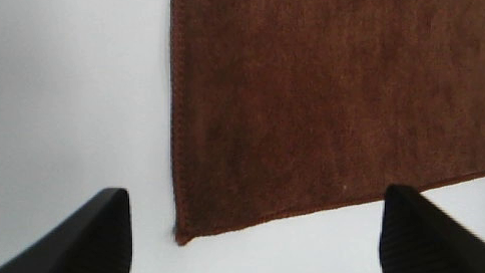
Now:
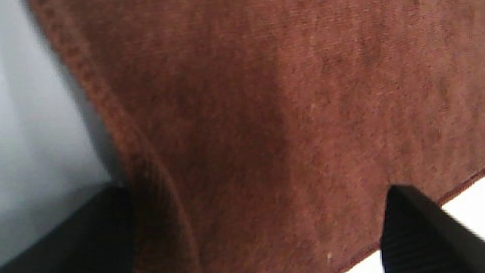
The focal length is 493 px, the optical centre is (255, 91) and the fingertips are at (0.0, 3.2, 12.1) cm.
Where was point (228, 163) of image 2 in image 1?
[281, 97]
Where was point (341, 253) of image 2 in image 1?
[354, 189]
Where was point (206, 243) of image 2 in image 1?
[262, 143]
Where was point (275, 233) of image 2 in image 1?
[307, 155]
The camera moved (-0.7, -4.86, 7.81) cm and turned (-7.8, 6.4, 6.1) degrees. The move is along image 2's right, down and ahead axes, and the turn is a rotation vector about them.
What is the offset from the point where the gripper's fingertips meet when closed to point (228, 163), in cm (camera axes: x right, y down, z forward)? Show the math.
Same point in image 1: (281, 97)
Lens distortion: small
Corrected for the turn = (281, 97) rotated by (7.8, -6.4, -6.1) degrees = (223, 30)
Disparity in y = 30 - 163 = -133 px
Pixels from centre = 30 - 91 = -61 px
Depth = (focal length * move down - pixels from centre * move ahead) / disparity = (493 * (-4.86) - (-61) * 7.81) / (-133) = (-2395.98 - (-476.41)) / (-133) = -1919.57 / (-133) = 14.4 cm
Right of the camera = (x - centre x) * depth / focal length = (228 - 255) * 14.4 / 493 = -0.8 cm
Down from the camera = (y - centre y) * depth / focal length = (163 - 91) * 14.4 / 493 = 2.1 cm
From the fingertips = (right, down, depth) - fingertips = (-0.8, 2.1, 14.4) - (0.0, 3.2, 12.1) = (-0.8, -1.1, 2.3) cm
Between the fingers? no
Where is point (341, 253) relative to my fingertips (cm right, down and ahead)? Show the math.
Same point in image 1: (354, 189)
Lens distortion: small
Corrected for the turn = (354, 189) rotated by (7.8, -6.4, -6.1) degrees = (303, 112)
Disparity in y = 112 - 253 = -141 px
Pixels from centre = 112 - 91 = 21 px
Depth = (focal length * move down - pixels from centre * move ahead) / disparity = (493 * (-4.86) - 21 * 7.81) / (-141) = (-2395.98 - 164.01) / (-141) = -2559.99 / (-141) = 18.2 cm
Right of the camera = (x - centre x) * depth / focal length = (341 - 255) * 18.2 / 493 = 3.2 cm
Down from the camera = (y - centre y) * depth / focal length = (253 - 91) * 18.2 / 493 = 6.0 cm
From the fingertips = (right, down, depth) - fingertips = (3.2, 6.0, 18.2) - (0.0, 3.2, 12.1) = (3.2, 2.8, 6.1) cm
Between the fingers? no
